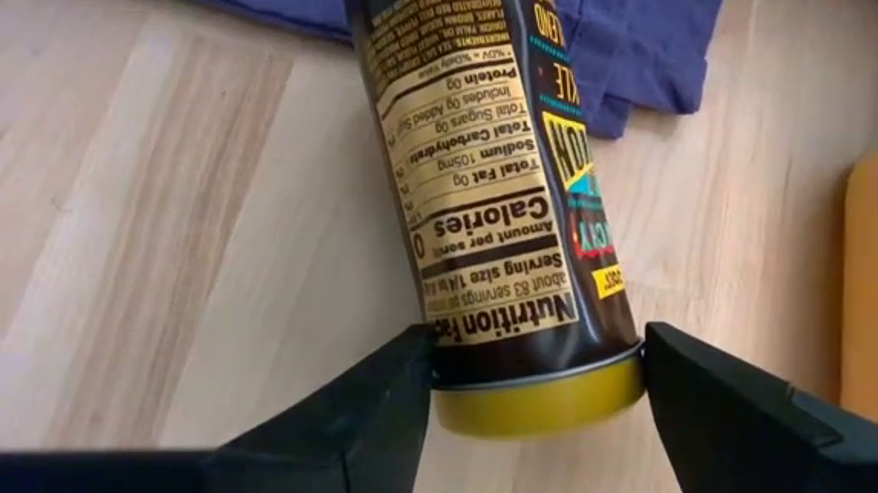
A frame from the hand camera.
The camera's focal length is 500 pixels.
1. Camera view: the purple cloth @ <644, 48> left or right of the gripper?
right
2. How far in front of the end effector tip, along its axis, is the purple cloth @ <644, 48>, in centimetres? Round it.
6
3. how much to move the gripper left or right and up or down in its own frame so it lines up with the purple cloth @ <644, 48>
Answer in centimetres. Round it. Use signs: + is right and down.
(3, -6)
